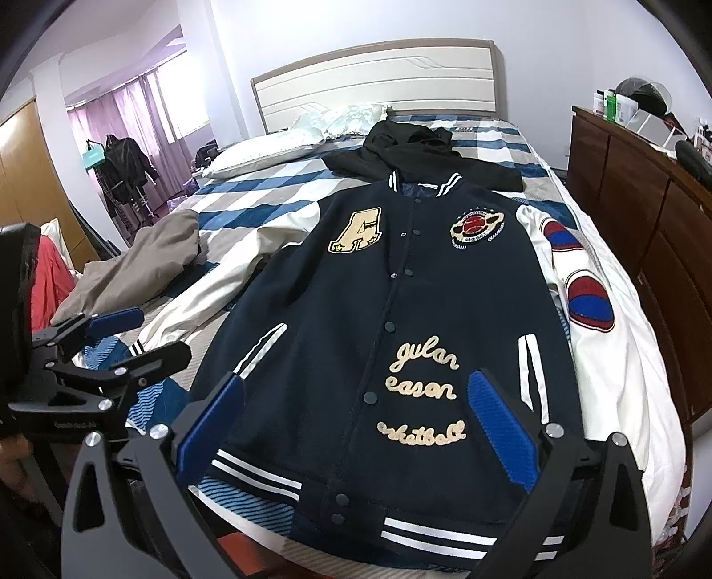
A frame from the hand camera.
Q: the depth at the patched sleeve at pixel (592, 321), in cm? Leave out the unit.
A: 26.2
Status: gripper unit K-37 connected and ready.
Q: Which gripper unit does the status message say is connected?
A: Unit K-37
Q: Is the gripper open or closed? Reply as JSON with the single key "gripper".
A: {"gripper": "open"}
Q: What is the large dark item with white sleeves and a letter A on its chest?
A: It is a varsity-style jacket.
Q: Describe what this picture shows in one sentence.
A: An open gripper with blue pads faces a dark varsity jacket with white sleeves, laid out on a striped bed in a bedroom.
